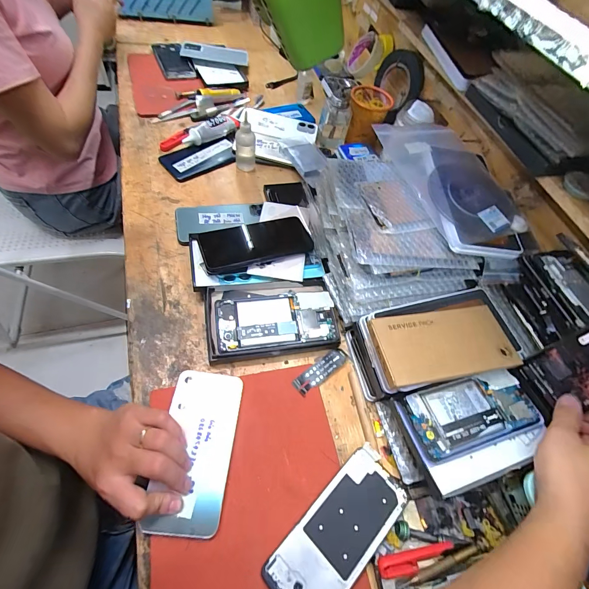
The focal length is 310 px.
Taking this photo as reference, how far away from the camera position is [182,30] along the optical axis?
0.83 m

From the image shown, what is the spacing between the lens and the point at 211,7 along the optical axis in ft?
2.65

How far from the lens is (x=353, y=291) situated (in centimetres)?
40.2

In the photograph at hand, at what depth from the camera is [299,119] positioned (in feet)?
2.29

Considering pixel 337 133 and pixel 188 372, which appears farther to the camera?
pixel 337 133

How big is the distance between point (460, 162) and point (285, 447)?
456 millimetres

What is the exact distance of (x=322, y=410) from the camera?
0.40m

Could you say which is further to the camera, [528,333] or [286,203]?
[286,203]

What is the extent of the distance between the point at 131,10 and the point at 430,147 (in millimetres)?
833

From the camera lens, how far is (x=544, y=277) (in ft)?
1.26

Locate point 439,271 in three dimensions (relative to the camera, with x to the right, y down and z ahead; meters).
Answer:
(0.195, -0.030, 0.422)

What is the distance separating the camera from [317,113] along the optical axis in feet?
2.51

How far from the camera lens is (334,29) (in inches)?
12.20

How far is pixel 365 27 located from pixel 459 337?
0.76m

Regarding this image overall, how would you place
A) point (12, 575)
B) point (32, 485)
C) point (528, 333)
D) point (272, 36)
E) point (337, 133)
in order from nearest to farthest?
1. point (12, 575)
2. point (32, 485)
3. point (528, 333)
4. point (337, 133)
5. point (272, 36)

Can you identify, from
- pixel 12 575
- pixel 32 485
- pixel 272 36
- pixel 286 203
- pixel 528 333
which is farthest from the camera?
pixel 272 36

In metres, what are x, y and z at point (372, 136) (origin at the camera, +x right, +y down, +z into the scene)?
(0.165, -0.333, 0.664)

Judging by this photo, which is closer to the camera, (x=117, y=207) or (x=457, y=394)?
(x=457, y=394)

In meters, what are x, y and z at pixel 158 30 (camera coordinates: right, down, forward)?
(-0.355, -0.687, 0.821)

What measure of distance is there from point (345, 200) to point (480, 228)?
0.17 meters

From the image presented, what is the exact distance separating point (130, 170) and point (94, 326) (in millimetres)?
722

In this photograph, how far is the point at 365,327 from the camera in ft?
1.36

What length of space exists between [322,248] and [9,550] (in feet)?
1.49
